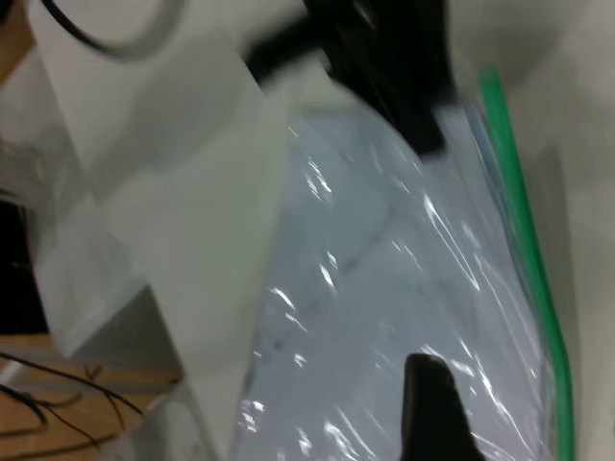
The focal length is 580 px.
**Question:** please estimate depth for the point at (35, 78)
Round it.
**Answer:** Around 122 cm

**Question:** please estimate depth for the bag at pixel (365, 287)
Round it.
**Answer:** Around 40 cm

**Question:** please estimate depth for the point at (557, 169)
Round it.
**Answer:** Around 35 cm

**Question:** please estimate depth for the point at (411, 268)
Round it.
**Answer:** Around 39 cm

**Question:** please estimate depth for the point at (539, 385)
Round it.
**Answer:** Around 33 cm

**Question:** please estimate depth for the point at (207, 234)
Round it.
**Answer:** Around 50 cm

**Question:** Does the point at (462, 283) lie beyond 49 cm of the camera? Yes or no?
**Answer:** No

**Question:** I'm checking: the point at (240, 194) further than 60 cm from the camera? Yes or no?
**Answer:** No

